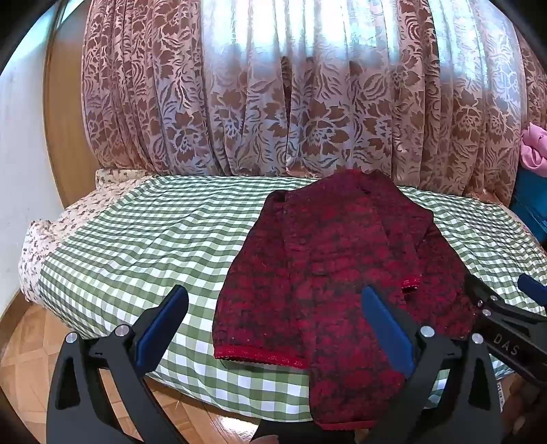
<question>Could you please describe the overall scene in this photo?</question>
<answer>A dark red garment is spread out on a bed with a green-and-white checked cover. Brown patterned curtains hang behind the bed with light coming through them, and a tiled floor shows at the lower left. Black gripper parts are visible along the bottom and right edges.</answer>
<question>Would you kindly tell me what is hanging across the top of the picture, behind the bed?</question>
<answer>Patterned curtains</answer>
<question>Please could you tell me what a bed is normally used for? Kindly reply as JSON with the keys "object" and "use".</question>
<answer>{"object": "bed", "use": "sleeping or resting on"}</answer>
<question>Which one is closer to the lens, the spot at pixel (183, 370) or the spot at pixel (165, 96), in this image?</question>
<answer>spot at pixel (183, 370)</answer>
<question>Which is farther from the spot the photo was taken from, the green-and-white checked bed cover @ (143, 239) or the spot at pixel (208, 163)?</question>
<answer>spot at pixel (208, 163)</answer>
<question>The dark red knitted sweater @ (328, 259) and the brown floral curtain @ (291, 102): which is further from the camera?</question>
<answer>brown floral curtain</answer>
